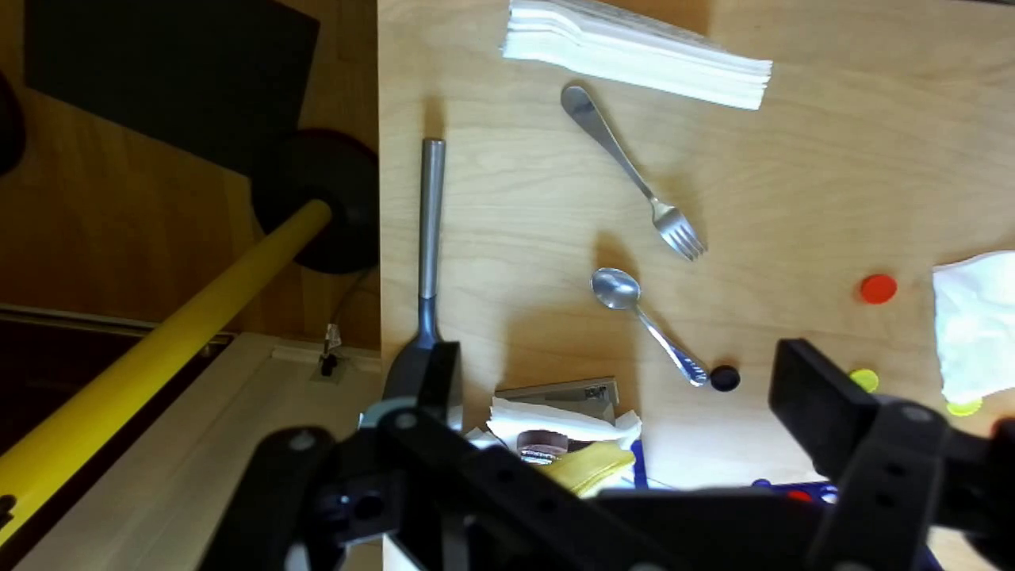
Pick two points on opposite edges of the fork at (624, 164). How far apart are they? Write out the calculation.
True size ≈ 21.1 cm
Endpoints: (564, 88), (697, 257)
Apparent size = √((697 − 564)² + (257 − 88)²) = 215 px
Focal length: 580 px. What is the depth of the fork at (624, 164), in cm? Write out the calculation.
Distance from the camera = focal length × true size / apparent size = 580 × 21.1 / 215 = 56.9 cm
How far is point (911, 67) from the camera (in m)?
0.495
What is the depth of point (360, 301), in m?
1.523
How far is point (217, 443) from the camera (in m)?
1.230
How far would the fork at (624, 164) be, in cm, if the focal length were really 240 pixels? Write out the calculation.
Distance from the camera = focal length × true size / apparent size = 240 × 21.1 / 215 = 23.6 cm
